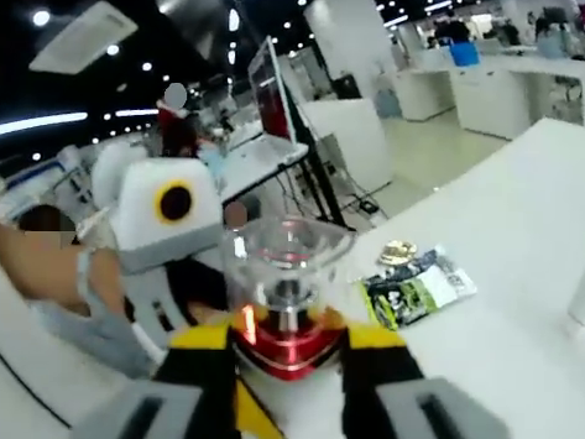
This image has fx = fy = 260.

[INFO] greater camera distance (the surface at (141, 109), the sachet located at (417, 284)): surface at (141, 109)
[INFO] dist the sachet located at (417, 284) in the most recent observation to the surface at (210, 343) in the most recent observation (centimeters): 34.5
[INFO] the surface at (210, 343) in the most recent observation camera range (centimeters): 9.1
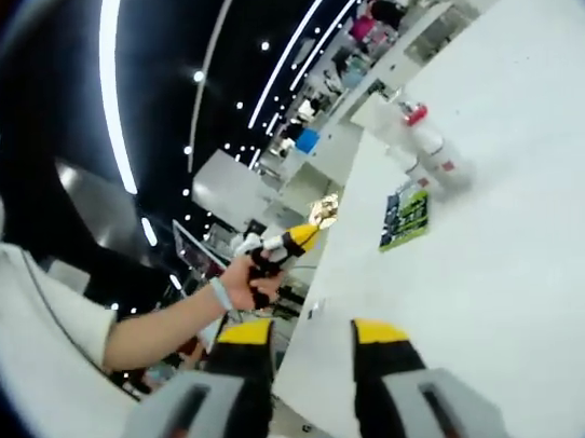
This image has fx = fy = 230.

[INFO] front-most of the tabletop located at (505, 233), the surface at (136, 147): tabletop located at (505, 233)
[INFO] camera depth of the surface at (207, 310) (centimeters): 34.2
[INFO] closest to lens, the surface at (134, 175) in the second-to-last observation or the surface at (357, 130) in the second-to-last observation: surface at (134, 175) in the second-to-last observation
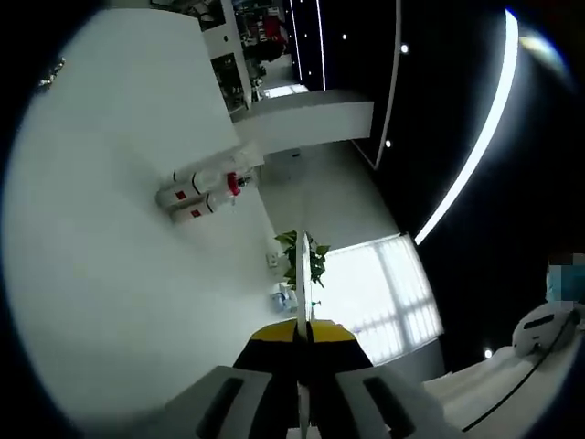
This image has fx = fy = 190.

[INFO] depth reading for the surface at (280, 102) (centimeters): 237.1
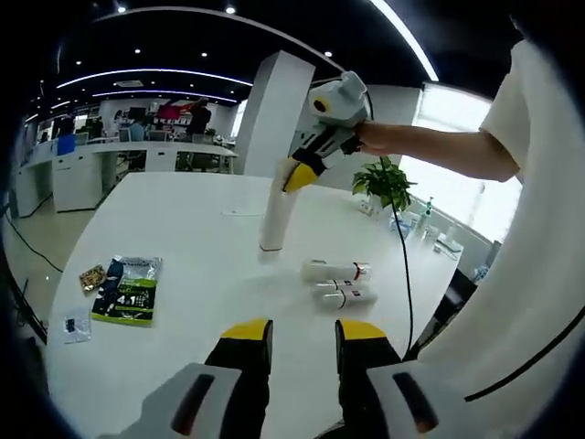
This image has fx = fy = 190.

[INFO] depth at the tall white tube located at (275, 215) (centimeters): 29.5
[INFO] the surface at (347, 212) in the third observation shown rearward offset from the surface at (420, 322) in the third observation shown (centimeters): 82.0
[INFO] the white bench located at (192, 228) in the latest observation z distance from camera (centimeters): 43.4
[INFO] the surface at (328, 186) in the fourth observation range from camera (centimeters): 315.4
